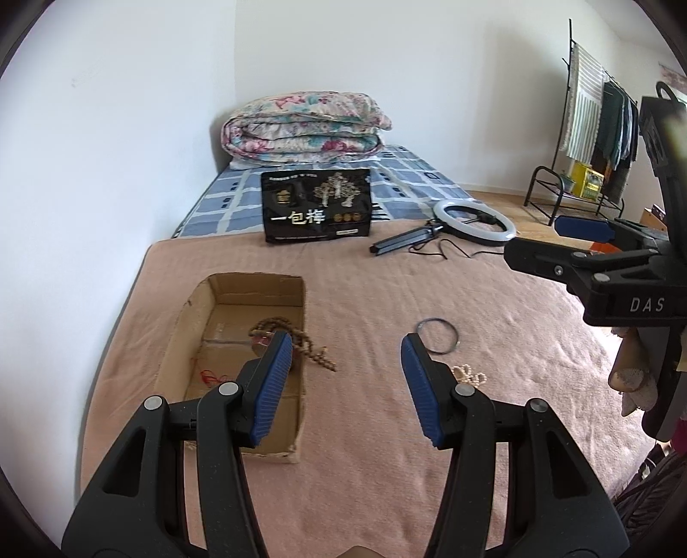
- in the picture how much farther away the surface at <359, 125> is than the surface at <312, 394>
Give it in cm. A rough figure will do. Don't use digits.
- seventy-three centimetres
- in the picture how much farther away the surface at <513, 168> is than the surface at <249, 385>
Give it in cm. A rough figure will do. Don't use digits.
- one hundred sixty-nine centimetres
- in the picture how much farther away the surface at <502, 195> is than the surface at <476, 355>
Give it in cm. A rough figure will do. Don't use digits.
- one hundred fifty centimetres
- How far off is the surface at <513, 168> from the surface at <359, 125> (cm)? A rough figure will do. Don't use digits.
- one hundred fifty-five centimetres
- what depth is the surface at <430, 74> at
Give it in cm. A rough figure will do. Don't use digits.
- one hundred twenty-nine centimetres
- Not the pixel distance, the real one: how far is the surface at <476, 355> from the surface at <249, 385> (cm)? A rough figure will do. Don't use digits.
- thirty-seven centimetres
